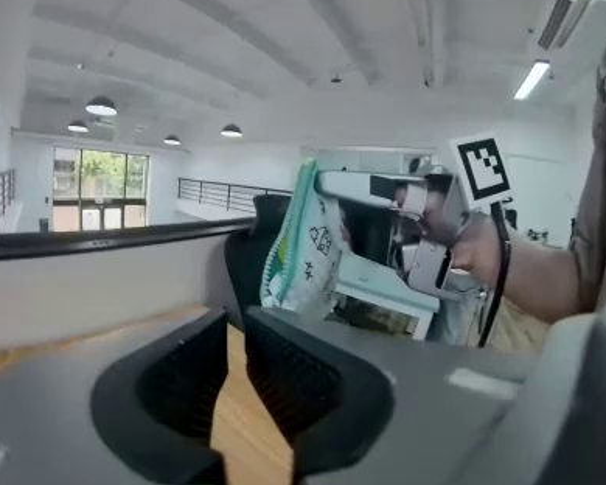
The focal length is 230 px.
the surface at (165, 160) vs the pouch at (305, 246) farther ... surface at (165, 160)
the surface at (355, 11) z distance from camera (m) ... 2.36
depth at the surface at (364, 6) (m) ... 2.25
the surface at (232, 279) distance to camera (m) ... 0.83
